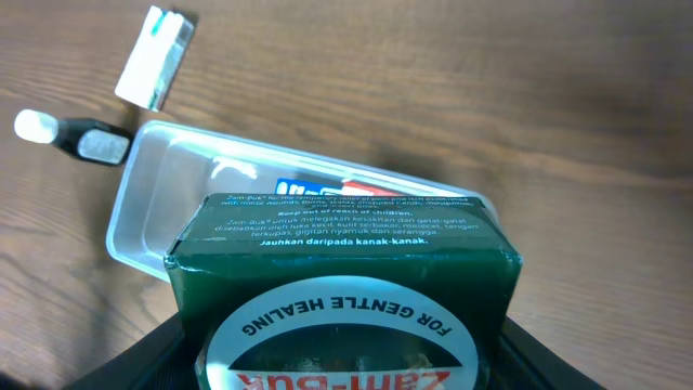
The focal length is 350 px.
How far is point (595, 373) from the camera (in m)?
0.281
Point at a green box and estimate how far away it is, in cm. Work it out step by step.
Location: (342, 291)
Edge pixels: (174, 290), (511, 295)
Apparent size = sqrt((511 - 174)**2 + (295 - 290)**2) = 337 px
Physical size ~ 6.0 cm
Depth = focal length * physical size / apparent size = 350 * 6.0 / 337 = 6.2 cm
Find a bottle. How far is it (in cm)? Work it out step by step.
Location: (97, 142)
Edge pixels: (67, 152), (77, 118)
Apparent size = sqrt((77 - 67)**2 + (152 - 118)**2) = 35 px
Physical size ~ 4.0 cm
Depth = focal length * physical size / apparent size = 350 * 4.0 / 35 = 40.0 cm
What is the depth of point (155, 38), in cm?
42.9
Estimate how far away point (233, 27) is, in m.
0.434
